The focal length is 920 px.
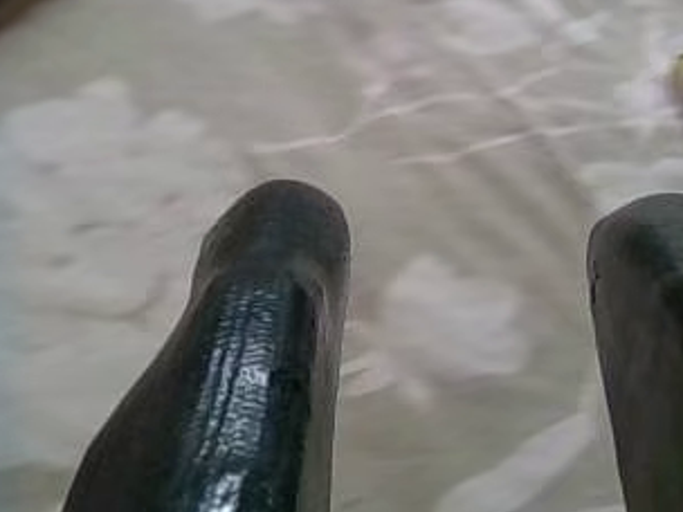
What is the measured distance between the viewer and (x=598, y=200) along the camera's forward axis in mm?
287

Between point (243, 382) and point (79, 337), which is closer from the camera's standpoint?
point (243, 382)

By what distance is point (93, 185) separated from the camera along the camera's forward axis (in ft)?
0.859

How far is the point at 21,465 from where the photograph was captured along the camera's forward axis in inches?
8.46

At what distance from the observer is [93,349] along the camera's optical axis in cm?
23.5

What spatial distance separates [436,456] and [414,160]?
0.097m

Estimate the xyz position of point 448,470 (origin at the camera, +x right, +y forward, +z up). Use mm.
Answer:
(27, 232, -54)

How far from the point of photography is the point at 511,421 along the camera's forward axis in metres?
0.242

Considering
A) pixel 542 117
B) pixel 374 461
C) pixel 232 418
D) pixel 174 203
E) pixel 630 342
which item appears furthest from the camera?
pixel 542 117

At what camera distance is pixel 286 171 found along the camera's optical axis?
277mm

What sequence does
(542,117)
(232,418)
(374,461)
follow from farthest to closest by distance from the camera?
1. (542,117)
2. (374,461)
3. (232,418)

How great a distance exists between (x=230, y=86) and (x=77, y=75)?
47 millimetres

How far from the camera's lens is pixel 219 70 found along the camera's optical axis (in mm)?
295

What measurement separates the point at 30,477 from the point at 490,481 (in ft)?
0.362

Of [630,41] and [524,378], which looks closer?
[524,378]

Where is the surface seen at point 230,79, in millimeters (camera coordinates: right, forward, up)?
(-36, 293, 58)

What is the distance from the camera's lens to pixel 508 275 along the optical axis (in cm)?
26.7

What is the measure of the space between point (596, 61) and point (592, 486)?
161 millimetres

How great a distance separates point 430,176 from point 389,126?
0.023 m

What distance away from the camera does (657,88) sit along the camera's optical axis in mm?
319

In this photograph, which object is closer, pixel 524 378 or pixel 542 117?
pixel 524 378

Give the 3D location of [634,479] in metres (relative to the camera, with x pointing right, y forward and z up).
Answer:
(0.028, 0.085, -0.021)

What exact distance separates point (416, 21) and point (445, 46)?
15 millimetres
